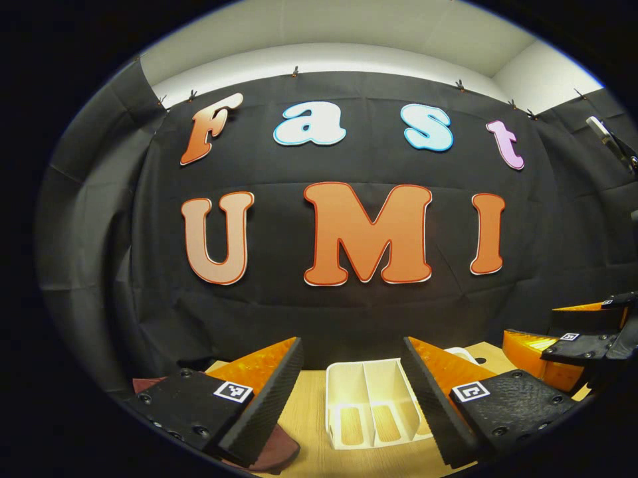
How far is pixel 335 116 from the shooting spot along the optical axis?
0.589 metres

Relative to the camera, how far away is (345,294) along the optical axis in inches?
23.10

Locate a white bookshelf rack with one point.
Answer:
[367,398]

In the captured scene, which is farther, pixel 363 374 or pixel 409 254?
pixel 409 254

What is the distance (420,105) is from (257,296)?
3.096 ft

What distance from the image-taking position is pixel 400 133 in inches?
22.68

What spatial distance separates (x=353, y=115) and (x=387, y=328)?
2.620 ft

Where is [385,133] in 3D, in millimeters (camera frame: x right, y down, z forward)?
(200, -388, 577)

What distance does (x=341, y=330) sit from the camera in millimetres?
604

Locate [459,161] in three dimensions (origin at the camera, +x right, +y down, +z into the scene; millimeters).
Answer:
(462, -306, 558)

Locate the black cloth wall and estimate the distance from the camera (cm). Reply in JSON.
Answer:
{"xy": [351, 312], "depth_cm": 59.4}

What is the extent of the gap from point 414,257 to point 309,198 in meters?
0.354

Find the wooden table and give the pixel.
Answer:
[311,415]

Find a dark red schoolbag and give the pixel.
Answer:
(278,451)

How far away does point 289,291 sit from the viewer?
0.600 meters

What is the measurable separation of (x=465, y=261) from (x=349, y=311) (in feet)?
1.352

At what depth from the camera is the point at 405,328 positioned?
590 mm

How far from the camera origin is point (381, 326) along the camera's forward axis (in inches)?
23.39

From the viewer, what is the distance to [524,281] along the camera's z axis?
1.800ft
